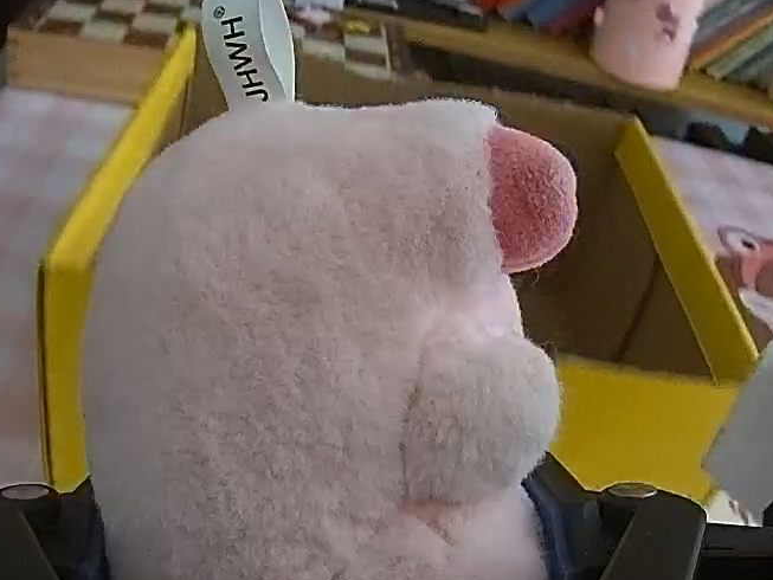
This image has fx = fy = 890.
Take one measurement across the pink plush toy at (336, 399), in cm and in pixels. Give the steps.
Physical size: about 5.6 cm
Opposite edges: (83, 391), (558, 407)
Size in pixels = sqrt((558 - 83)^2 + (407 - 391)^2) = 475 px
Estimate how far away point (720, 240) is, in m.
0.59
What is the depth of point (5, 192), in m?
0.47
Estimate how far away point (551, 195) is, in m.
0.10
